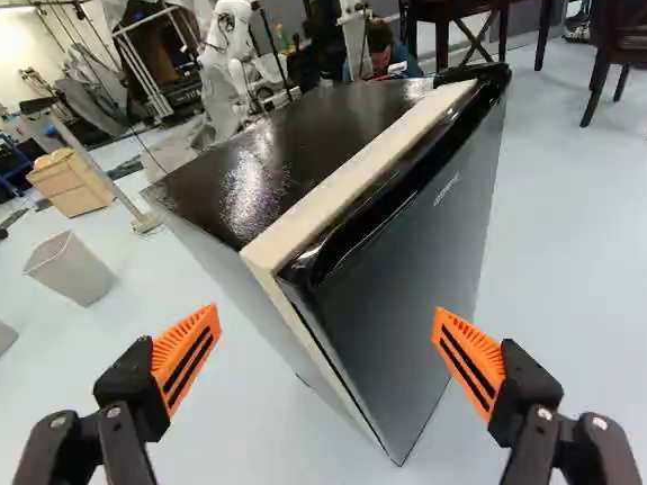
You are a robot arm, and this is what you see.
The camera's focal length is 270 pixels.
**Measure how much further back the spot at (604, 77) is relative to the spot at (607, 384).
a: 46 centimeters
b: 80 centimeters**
b

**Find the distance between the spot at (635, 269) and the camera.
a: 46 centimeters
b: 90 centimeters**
b

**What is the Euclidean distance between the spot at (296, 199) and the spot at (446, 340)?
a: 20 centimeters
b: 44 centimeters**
a

